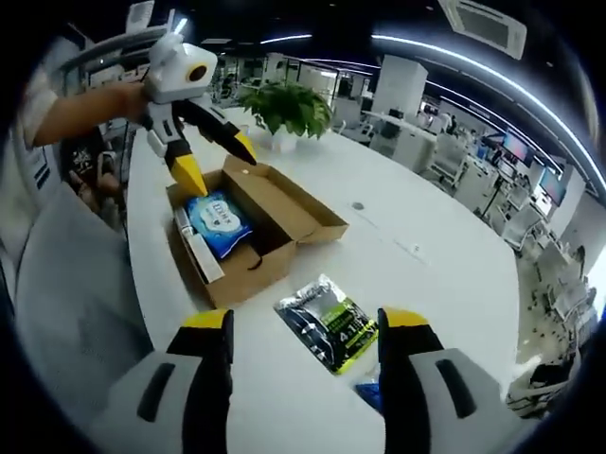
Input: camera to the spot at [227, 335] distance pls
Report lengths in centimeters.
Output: About 8.1 cm
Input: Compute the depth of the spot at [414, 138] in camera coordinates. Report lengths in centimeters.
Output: About 252.0 cm
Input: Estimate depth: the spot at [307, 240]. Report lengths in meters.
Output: About 0.322 m
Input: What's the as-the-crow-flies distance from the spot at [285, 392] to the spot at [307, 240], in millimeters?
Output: About 242 mm
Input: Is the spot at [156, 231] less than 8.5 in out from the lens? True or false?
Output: False
